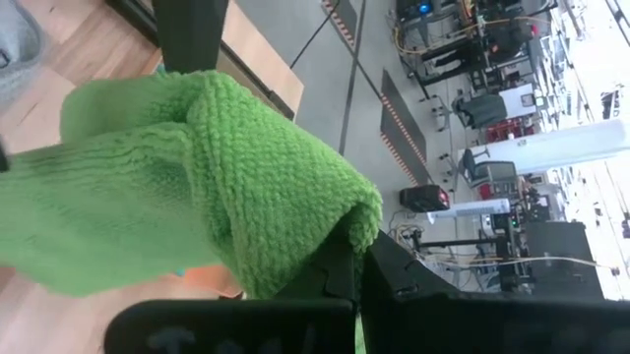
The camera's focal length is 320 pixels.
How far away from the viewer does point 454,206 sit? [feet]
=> Depth: 12.6ft.
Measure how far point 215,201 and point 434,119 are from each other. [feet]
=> Around 17.9ft, point to point.
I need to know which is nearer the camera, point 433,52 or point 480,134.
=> Closer: point 433,52
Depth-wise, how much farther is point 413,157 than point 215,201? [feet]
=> by 12.7ft
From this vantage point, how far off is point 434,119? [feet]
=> Around 16.8ft.
